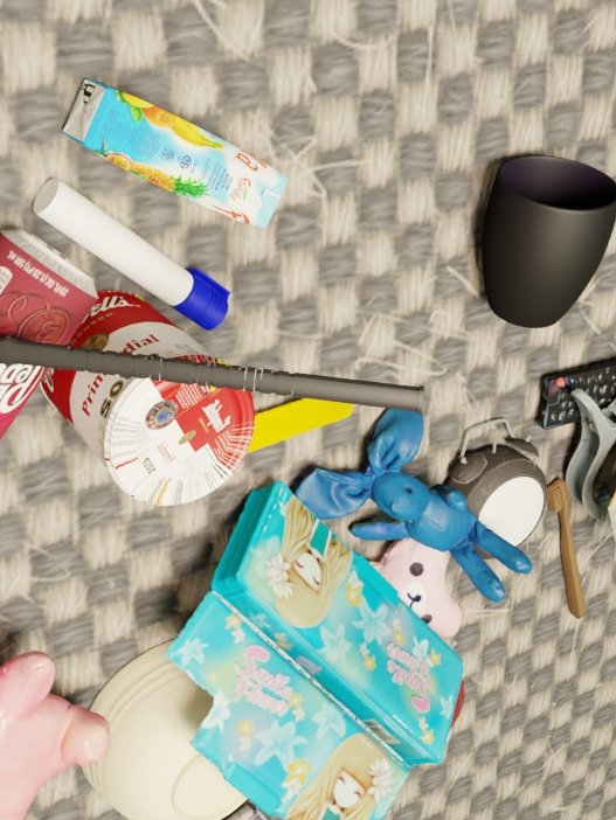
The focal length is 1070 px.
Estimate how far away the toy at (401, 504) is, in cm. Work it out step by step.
Edge pixels: (369, 439), (502, 601)
Physical size across the view ~ 15.3 cm
Apparent size = sqrt((502 - 369)**2 + (601 - 439)**2) = 210 px
Depth = focal length * physical size / apparent size = 1070 * 15.3 / 210 = 78.0 cm
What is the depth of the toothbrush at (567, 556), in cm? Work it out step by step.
Edge pixels: (554, 478), (582, 618)
Physical size across the view ~ 12.7 cm
Apparent size = sqrt((582 - 554)**2 + (618 - 478)**2) = 143 px
Depth = focal length * physical size / apparent size = 1070 * 12.7 / 143 = 95.0 cm
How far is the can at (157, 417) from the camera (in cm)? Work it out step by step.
Edge pixels: (77, 329), (230, 478)
Physical size across the view ~ 12.1 cm
Apparent size = sqrt((230 - 77)**2 + (478 - 329)**2) = 214 px
Depth = focal length * physical size / apparent size = 1070 * 12.1 / 214 = 60.5 cm
